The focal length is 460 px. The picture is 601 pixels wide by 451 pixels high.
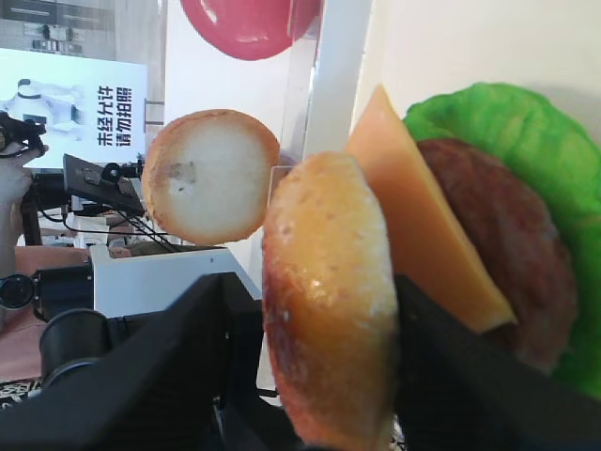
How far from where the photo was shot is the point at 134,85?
2492mm

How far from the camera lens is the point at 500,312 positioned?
11.8 cm

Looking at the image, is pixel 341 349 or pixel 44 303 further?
pixel 44 303

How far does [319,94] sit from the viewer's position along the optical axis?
0.25 metres

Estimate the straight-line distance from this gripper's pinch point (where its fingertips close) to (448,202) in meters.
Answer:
0.05

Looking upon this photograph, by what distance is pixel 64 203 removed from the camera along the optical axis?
4.544 ft

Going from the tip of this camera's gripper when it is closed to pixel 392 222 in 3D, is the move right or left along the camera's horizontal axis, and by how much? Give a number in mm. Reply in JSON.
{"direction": "right", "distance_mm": 30}

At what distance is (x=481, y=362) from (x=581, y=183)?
0.08m

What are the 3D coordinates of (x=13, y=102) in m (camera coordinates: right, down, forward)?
(-1.430, -0.534, 2.282)

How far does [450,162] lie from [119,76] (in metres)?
2.62

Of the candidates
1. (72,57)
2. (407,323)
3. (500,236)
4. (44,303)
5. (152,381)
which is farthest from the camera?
(72,57)

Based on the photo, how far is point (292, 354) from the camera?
0.11m

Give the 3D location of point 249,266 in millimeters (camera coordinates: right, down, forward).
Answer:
(-49, 51, 420)

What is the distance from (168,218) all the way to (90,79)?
2438 mm

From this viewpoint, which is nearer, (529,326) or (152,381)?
(152,381)

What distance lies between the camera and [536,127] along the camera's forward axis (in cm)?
13.9

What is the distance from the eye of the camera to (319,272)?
0.10 metres

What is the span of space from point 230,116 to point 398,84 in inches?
4.54

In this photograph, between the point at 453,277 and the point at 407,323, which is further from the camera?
the point at 453,277

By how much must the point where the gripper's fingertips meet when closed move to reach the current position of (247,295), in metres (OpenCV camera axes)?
(-0.055, 0.059, 0.335)

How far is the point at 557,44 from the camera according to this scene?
15.8 cm

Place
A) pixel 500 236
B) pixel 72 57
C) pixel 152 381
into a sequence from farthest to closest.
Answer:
pixel 72 57, pixel 500 236, pixel 152 381

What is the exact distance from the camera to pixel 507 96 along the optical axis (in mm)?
148

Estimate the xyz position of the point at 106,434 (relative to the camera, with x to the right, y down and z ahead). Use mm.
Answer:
(-23, 26, 54)

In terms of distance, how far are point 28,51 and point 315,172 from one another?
2.65 metres

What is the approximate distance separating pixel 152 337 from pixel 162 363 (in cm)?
1.1

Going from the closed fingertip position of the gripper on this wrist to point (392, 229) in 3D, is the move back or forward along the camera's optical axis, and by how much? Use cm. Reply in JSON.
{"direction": "forward", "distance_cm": 3.1}
